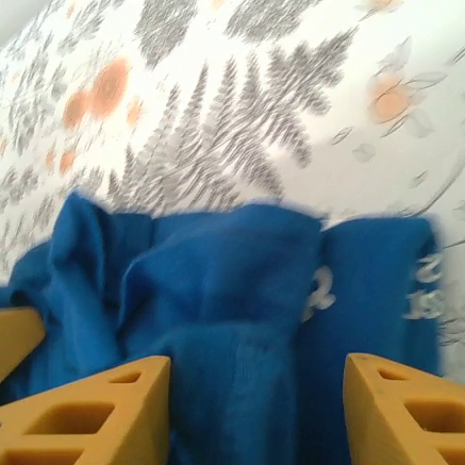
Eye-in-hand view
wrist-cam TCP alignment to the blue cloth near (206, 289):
left by 0.014 m / up by 0.005 m
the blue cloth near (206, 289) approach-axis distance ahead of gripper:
0.027 m
